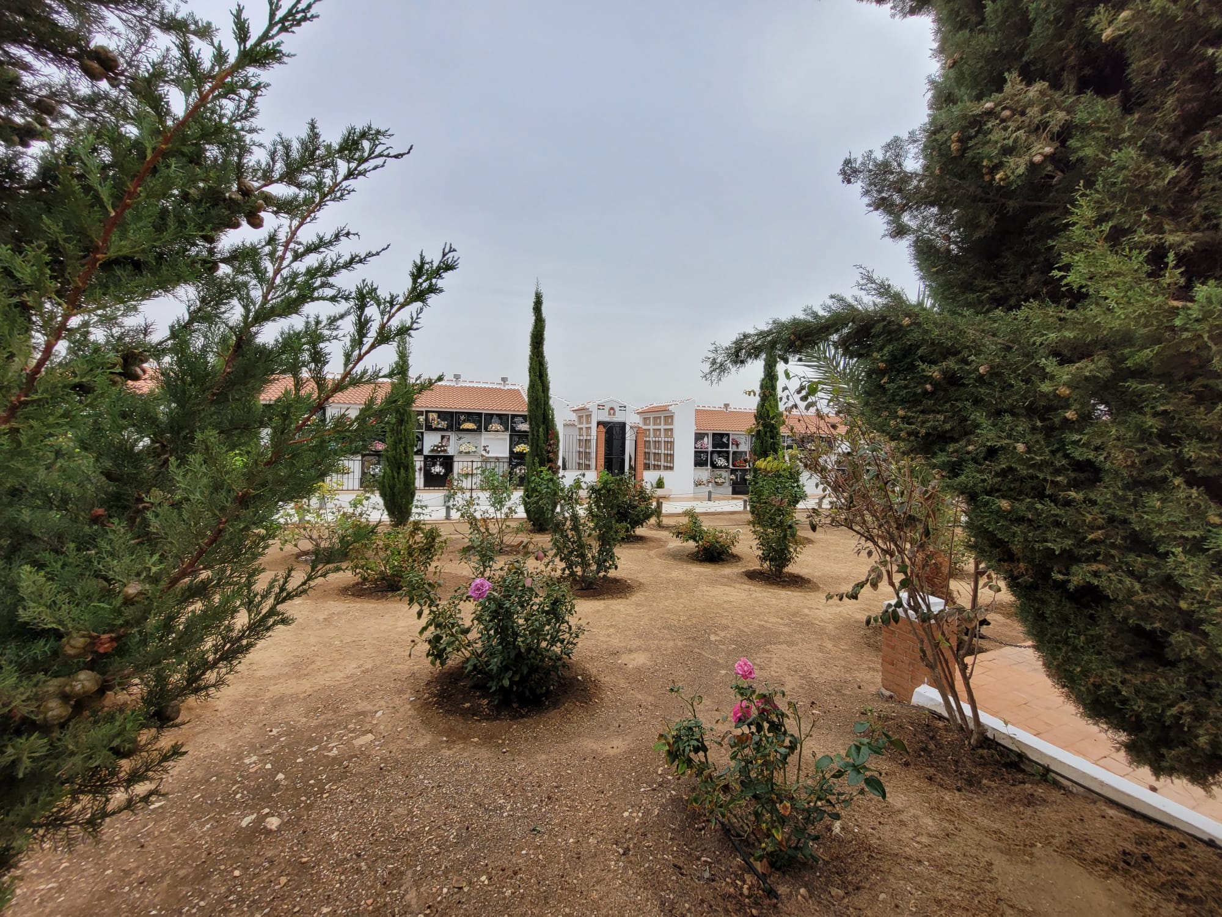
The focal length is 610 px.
### What's the biggest dimension of the green leafy shrub @ (768, 771)? Roughly is fine. Reply in plain English.
At its longest, the green leafy shrub @ (768, 771) measures roughly 0.8 metres.

### What size is the mulch ring around shrub @ (482, 707) along its longest edge? Roughly is fine. Reply in plain English.
Along its longest axis, the mulch ring around shrub @ (482, 707) measures 0.9 metres.

### Range to the mulch ring around shrub @ (482, 707)? Roughly is fine. Reply in plain English.
In camera coordinates, the mulch ring around shrub @ (482, 707) has a depth of 3.1 metres.

### Straight-line distance, the green leafy shrub @ (768, 771) to the mulch ring around shrub @ (482, 707)? Roughly is fine. Reply in plain English.
distance from the green leafy shrub @ (768, 771) to the mulch ring around shrub @ (482, 707) is roughly 1.6 metres

